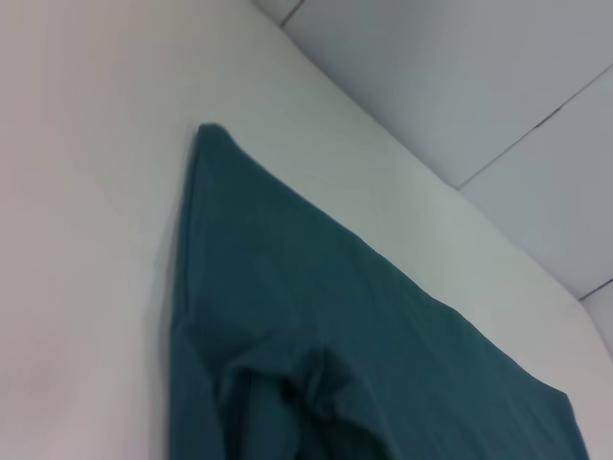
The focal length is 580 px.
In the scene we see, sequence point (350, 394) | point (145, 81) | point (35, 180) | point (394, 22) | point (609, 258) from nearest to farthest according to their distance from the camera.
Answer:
point (35, 180) < point (350, 394) < point (145, 81) < point (394, 22) < point (609, 258)

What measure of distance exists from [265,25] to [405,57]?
20.2cm

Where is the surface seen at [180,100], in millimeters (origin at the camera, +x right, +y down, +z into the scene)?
(-98, -110, 479)

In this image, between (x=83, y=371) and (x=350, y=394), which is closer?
(x=83, y=371)

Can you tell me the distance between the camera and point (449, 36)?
2.661ft

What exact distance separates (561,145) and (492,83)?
159mm

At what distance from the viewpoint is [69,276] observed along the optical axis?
0.283m

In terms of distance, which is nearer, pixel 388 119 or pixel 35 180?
pixel 35 180

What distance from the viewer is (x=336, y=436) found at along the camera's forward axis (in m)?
0.341

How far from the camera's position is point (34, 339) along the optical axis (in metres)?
0.248

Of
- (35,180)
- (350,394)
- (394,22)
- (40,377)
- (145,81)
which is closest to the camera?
(40,377)

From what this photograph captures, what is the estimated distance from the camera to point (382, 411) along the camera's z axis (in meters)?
0.400

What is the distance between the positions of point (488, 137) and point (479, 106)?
5.6cm

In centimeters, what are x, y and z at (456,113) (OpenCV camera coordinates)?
(23.2, -17.9, 87.3)

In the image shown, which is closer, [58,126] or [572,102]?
[58,126]

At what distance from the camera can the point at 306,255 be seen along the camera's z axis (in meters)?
0.461

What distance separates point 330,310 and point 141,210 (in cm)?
16.1

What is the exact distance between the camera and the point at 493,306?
2.376ft

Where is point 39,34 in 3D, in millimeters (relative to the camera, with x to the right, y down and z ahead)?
(-175, -135, 396)

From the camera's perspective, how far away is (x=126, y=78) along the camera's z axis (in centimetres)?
44.1

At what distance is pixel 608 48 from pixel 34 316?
0.833 m

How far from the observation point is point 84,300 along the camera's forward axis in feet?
0.920

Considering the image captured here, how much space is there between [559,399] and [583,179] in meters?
0.426
